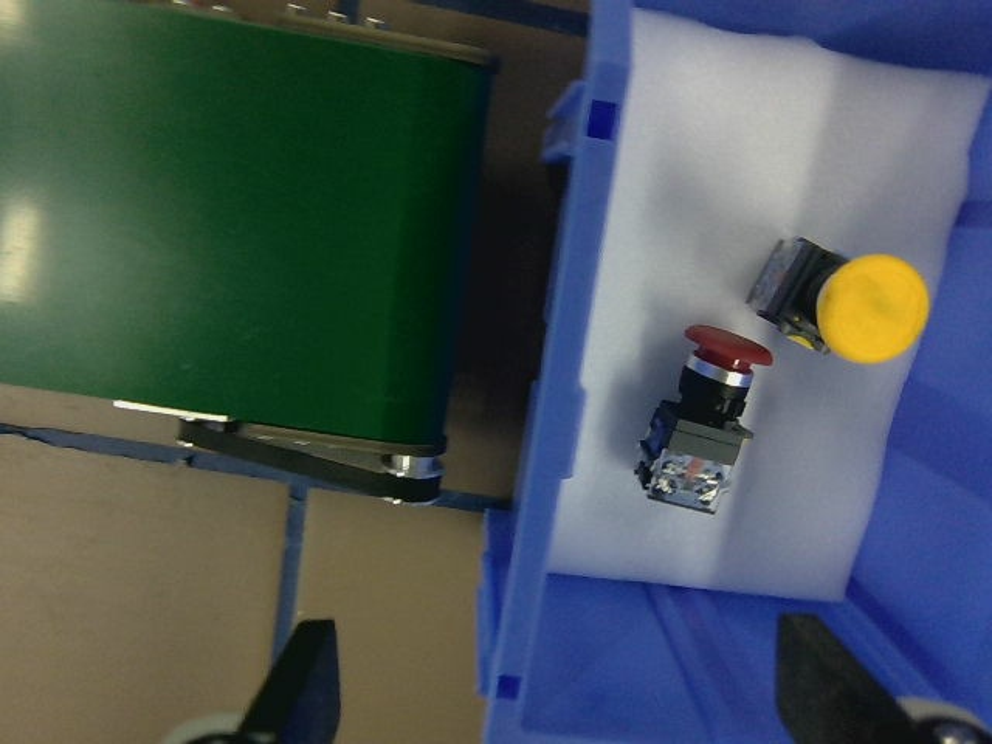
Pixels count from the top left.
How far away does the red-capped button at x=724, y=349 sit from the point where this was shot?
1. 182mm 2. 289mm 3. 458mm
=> 2
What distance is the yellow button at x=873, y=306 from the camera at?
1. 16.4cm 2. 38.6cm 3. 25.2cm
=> 3
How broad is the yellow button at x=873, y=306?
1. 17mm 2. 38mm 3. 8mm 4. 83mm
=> 2
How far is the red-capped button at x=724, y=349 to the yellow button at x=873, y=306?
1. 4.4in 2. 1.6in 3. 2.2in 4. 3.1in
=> 3
